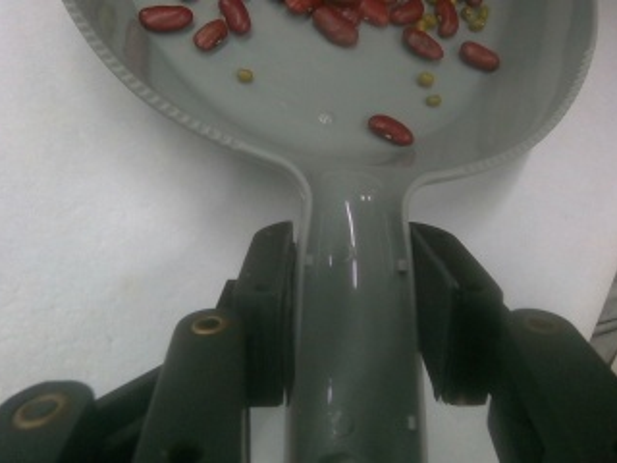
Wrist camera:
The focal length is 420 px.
I'm trying to figure out if pixel (174, 81) or pixel (216, 348) is closer to the camera. Which? Format: JSON Answer: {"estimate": "pixel (216, 348)"}
I'm trying to figure out if pixel (536, 222) or pixel (143, 317) is closer to the camera. Which? Format: JSON Answer: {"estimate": "pixel (143, 317)"}
I'm trying to figure out if pixel (39, 299) or pixel (228, 326) is closer to the camera. Which? Format: JSON Answer: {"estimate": "pixel (228, 326)"}
What depth would a depth sensor at the camera report for pixel (157, 236) (centimeters)? Format: JSON Answer: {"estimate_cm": 12.4}
how far apart pixel (216, 348) and pixel (157, 236)
(Unit: centimeters) Format: JSON Answer: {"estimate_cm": 6.9}
